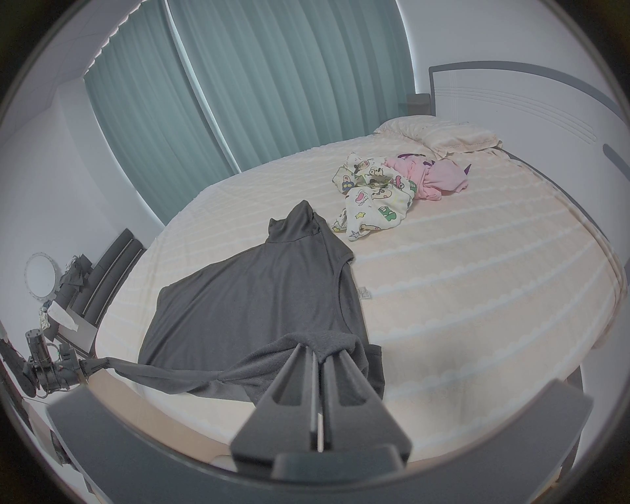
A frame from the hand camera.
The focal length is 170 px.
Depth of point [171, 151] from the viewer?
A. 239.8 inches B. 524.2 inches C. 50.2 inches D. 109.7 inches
C
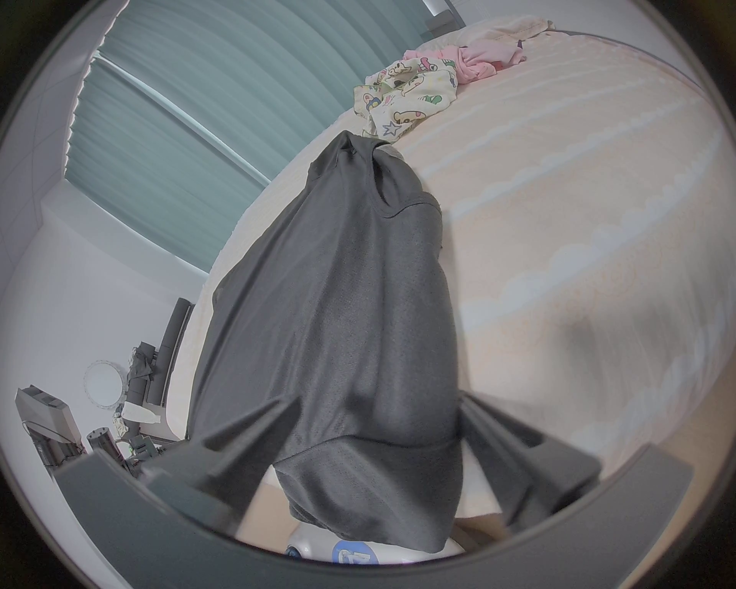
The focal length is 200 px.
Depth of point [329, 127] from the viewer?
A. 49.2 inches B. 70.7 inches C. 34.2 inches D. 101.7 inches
C
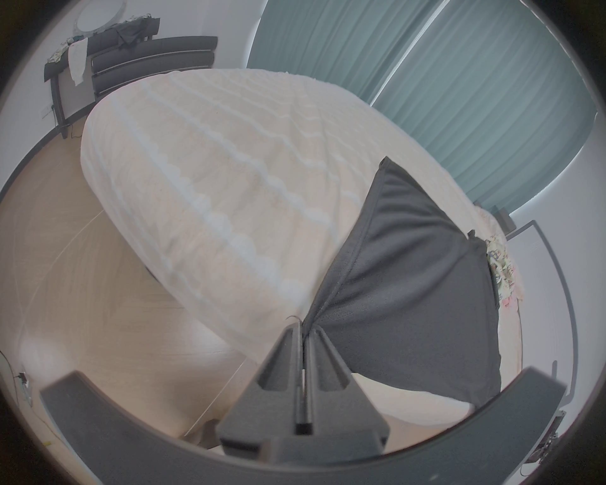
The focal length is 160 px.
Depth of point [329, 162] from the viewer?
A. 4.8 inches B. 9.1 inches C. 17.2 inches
B
